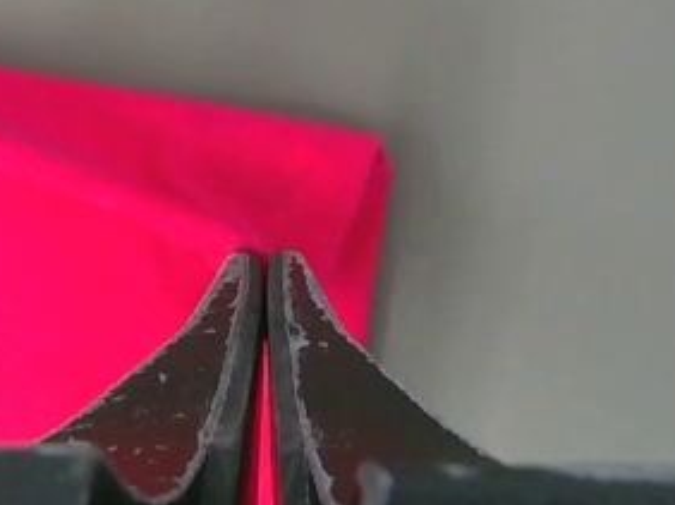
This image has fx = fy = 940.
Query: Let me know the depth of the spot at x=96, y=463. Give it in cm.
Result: It's about 3.5 cm away.
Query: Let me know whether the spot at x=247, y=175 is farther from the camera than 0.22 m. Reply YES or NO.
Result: NO
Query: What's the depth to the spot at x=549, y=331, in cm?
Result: About 18.4 cm.
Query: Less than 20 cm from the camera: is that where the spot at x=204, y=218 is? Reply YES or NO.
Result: YES
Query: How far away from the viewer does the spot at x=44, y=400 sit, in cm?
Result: Roughly 18.0 cm.
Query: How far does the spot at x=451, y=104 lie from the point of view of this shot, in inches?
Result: Estimated at 7.0 in.
